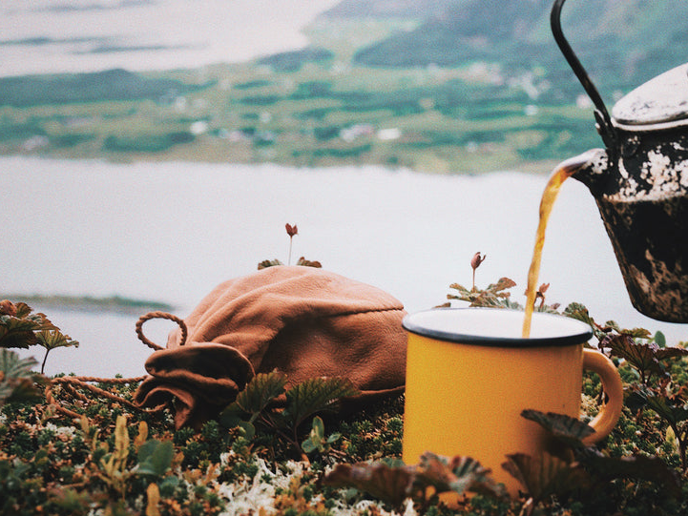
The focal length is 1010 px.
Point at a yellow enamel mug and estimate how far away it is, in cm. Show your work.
Position in the image: (495, 384)
Edge pixels: (406, 392), (616, 373)
Size in the image = sqrt((616 - 406)**2 + (392 - 373)**2) = 211 px
True size ~ 9.8 cm
Depth = focal length * true size / size in the image = 1010 * 9.8 / 211 = 46.9 cm
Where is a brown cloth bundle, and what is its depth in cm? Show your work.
Position in the image: (278, 340)
Edge pixels: (146, 367), (405, 313)
Size in the image = sqrt((405 - 146)**2 + (367 - 313)**2) = 265 px
True size ~ 15.4 cm
Depth = focal length * true size / size in the image = 1010 * 15.4 / 265 = 58.7 cm
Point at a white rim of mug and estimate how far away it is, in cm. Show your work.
Position in the image: (498, 340)
Edge pixels: (403, 322), (592, 335)
Size in the image = sqrt((592 - 403)**2 + (335 - 322)**2) = 189 px
True size ~ 8.6 cm
Depth = focal length * true size / size in the image = 1010 * 8.6 / 189 = 46.0 cm
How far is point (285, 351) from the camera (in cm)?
58.9
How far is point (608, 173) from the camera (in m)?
0.468
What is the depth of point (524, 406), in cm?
46.0
